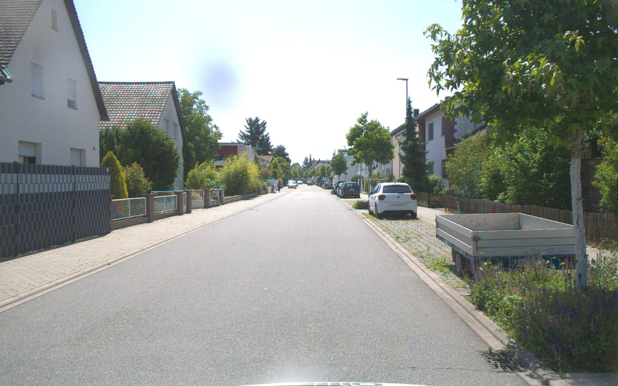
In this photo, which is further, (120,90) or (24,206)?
(120,90)

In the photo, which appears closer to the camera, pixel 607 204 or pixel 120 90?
pixel 607 204

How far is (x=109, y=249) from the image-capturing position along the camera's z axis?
12.0 meters

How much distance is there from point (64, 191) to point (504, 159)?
14808mm

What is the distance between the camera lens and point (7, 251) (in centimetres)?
1044

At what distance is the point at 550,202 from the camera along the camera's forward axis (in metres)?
16.3

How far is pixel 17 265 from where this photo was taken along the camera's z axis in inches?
383

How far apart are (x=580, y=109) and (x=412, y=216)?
651 inches

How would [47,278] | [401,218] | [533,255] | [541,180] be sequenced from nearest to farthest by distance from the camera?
[533,255]
[47,278]
[541,180]
[401,218]

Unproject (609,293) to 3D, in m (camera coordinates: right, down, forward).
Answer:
(2.90, 0.97, 5.10)

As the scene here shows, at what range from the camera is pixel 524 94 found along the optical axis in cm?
523

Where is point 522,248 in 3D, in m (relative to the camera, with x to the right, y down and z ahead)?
(2.84, 0.77, 7.09)

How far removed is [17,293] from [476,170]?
60.4 feet

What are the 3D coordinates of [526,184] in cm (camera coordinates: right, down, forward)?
(668, -16, 1634)

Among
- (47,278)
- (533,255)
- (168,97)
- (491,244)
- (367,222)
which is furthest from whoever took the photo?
(168,97)

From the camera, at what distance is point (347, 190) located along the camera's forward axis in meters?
48.8

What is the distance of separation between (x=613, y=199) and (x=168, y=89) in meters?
31.6

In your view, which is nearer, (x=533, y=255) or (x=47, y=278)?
(x=533, y=255)

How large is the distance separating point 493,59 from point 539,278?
261cm

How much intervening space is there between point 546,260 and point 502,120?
269 centimetres

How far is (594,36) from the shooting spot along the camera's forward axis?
5.43m

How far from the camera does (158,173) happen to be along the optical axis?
30230 mm

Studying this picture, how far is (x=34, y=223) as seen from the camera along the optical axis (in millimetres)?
11574
